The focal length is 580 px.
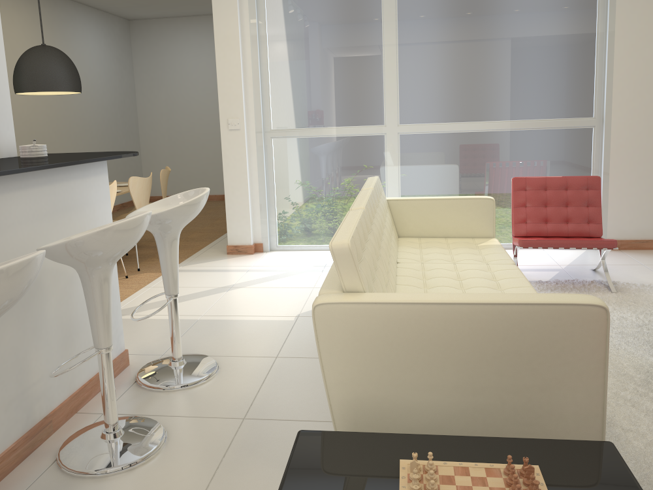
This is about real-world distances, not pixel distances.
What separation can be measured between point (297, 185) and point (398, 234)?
1.86 m

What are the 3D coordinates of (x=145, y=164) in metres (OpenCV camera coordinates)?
(-3.27, -1.45, 10.37)

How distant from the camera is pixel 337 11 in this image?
18.2 feet

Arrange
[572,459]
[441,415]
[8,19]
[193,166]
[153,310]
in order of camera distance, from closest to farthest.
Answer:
[572,459]
[441,415]
[153,310]
[8,19]
[193,166]

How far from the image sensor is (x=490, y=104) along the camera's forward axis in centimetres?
555

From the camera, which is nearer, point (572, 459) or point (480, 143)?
point (572, 459)

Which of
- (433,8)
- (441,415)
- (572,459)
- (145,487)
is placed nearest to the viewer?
(572,459)

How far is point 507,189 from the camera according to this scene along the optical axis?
570 centimetres

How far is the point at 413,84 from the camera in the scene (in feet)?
18.4

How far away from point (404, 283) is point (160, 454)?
58.6 inches

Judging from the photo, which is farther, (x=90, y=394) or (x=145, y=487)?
(x=90, y=394)

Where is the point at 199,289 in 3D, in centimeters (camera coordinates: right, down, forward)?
(-106, 37, 485)

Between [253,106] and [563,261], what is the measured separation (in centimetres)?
332

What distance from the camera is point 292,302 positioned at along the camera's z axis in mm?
4393

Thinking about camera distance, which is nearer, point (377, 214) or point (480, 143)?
point (377, 214)

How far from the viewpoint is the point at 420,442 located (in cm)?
171

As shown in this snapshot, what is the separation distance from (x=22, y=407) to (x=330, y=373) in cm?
138

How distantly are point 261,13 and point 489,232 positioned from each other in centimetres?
318

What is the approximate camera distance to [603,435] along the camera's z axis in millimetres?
1965

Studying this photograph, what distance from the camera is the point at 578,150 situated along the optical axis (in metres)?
5.53

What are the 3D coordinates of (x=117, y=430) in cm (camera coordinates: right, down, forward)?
(-89, 79, 252)

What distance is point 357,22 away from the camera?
5.54 metres

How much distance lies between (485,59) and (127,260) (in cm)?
411
